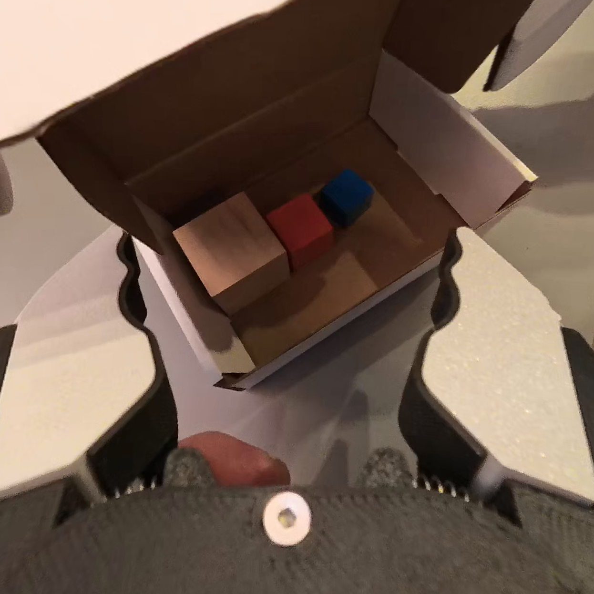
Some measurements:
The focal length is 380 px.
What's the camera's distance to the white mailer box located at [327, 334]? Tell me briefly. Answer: The camera is 7.3 inches from the white mailer box located at [327, 334].
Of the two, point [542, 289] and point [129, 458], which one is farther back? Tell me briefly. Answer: Point [542, 289] is further away.
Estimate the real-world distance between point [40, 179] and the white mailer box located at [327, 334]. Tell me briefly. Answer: I'd say 8.1 inches.
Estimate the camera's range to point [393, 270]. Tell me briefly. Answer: Close to 8.0 inches.
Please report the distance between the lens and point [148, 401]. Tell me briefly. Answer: The camera is 2.8 inches from point [148, 401].
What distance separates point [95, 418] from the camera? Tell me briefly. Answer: About 2.6 inches.
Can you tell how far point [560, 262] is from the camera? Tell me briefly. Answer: I'd estimate 8.1 inches.
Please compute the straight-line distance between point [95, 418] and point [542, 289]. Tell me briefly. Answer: Estimated: 8.3 inches.
